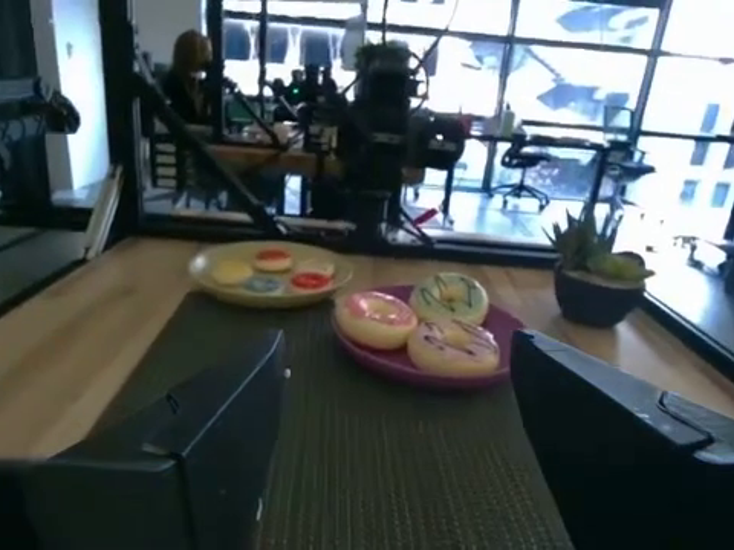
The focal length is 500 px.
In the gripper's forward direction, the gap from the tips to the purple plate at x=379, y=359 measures twenty-nine centimetres.
